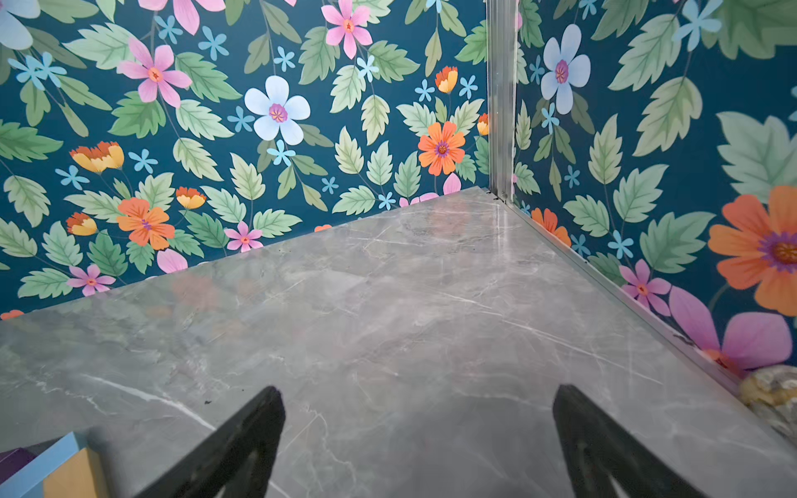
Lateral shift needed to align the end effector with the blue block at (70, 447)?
0.267 m to the left
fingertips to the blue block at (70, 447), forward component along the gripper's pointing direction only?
About 0.068 m
